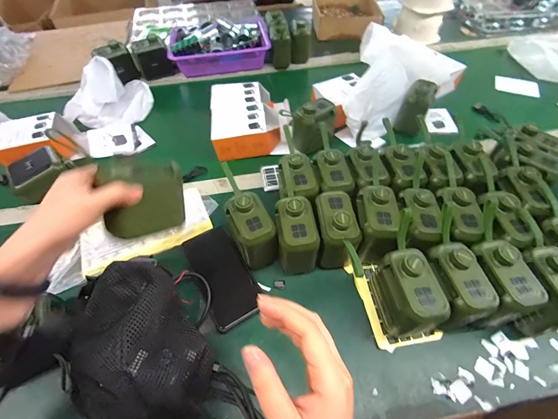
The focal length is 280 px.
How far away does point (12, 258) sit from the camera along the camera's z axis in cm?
24.7

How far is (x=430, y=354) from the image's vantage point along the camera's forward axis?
0.364 m

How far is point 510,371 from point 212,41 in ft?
2.968

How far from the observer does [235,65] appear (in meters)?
0.794

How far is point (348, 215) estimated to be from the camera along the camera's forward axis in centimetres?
37.5

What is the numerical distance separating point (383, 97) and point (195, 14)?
33.96 inches

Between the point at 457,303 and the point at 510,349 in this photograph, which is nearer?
the point at 457,303

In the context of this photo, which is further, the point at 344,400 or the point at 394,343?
the point at 394,343

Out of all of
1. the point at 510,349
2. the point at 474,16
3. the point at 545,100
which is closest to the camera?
the point at 510,349

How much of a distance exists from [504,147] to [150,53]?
0.842m

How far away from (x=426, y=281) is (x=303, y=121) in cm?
36.1

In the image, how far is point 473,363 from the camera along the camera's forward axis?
13.94 inches

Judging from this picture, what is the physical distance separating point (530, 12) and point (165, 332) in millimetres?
1373

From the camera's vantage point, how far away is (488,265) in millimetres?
341

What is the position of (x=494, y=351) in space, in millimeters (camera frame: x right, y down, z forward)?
(281, 185, 363)

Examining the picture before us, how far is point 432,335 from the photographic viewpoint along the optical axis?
37.6cm

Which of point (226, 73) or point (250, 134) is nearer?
point (250, 134)

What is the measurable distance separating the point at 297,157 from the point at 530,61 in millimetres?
842

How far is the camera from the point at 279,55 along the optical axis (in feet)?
2.576

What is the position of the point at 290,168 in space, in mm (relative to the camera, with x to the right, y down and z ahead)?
(18, -65, 441)

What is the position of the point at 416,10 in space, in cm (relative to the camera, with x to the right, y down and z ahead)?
(42.0, -60.8, 85.2)

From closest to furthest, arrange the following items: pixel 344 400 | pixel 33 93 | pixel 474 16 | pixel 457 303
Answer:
pixel 344 400
pixel 457 303
pixel 33 93
pixel 474 16

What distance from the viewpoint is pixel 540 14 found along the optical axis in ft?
2.991
